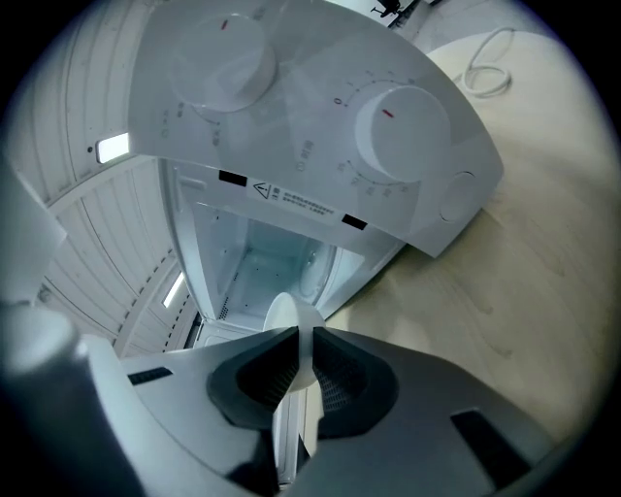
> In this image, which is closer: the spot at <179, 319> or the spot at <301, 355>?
The spot at <301, 355>
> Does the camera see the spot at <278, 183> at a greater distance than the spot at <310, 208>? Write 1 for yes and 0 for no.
0
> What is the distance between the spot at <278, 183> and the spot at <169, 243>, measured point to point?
131.8 inches
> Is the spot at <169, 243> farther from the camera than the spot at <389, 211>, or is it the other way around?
The spot at <169, 243>
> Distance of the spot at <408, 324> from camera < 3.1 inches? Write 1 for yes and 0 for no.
0
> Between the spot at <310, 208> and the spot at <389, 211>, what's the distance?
2.4 inches
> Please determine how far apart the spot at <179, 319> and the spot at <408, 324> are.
186.6 inches
